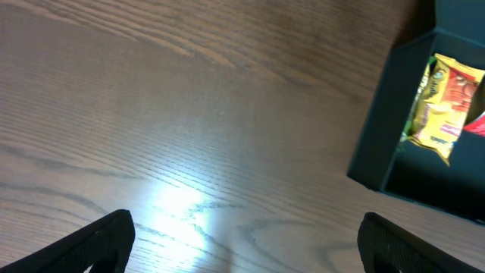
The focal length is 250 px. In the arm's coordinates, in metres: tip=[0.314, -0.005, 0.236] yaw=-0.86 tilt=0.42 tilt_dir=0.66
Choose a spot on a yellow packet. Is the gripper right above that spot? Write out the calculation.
Yellow packet: pixel (443, 105)
Where the gripper would land: (238, 153)
Offset right in the image ≈ 0.231 m
Offset up in the image ≈ 0.065 m
Image right, in the arm's axes = (cos(yaw), sin(yaw)) = (cos(-0.86), sin(-0.86)) = (0.652, -0.758)
Image up, in the arm's axes = (-sin(yaw), cos(yaw)) = (0.758, 0.652)
Move = offset right × image right + offset up × image up = 0.231 × (0.652, -0.758) + 0.065 × (0.758, 0.652) = (0.200, -0.133) m
Target = tip + move = (0.314, -0.005) + (0.200, -0.133) = (0.514, -0.138) m
Distance to move = √(0.200² + (-0.133)²) = 0.240 m
Lined up (within 0.02 m)? 0.240 ≥ 0.02, so no
